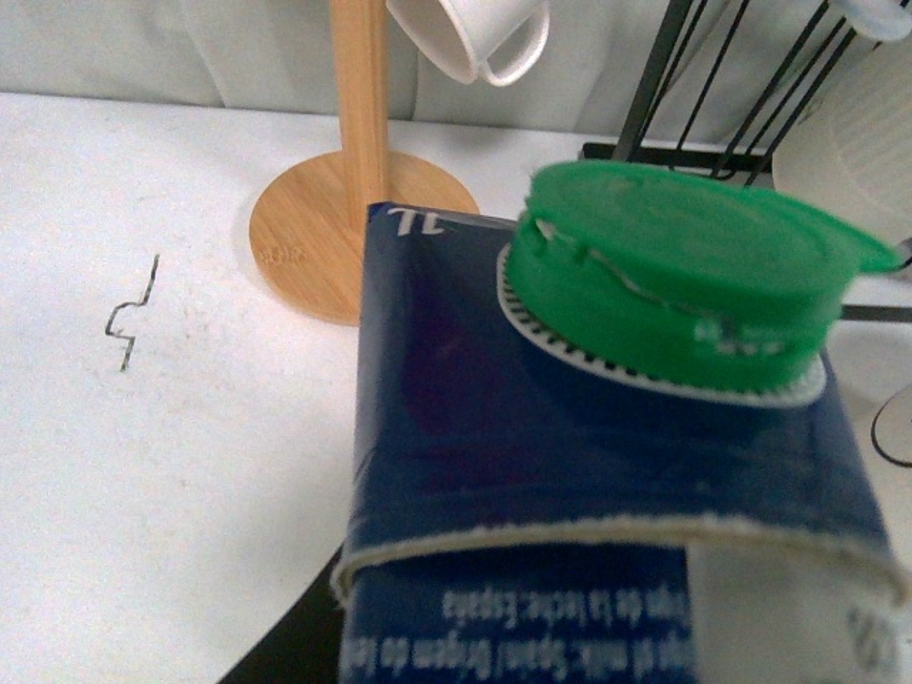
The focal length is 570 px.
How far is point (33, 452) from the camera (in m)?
0.24
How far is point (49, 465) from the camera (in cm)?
23.4
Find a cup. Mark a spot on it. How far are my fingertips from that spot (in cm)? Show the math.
Where the fingertips would meet: at (505, 470), depth ≈ 10.2 cm
Cup: at (460, 34), depth ≈ 20.8 cm
Ahead = object depth − fingertip depth = 20.8 − 10.2 = 10.6 cm
Right of the fingertips ≈ -0.7 cm
Down from the fingertips ≈ -13.7 cm
Total distance = √(ahead² + right² + down²) = √(10.6² + (-0.7)² + (-13.7)²) = 17.3 cm
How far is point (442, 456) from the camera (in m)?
0.06
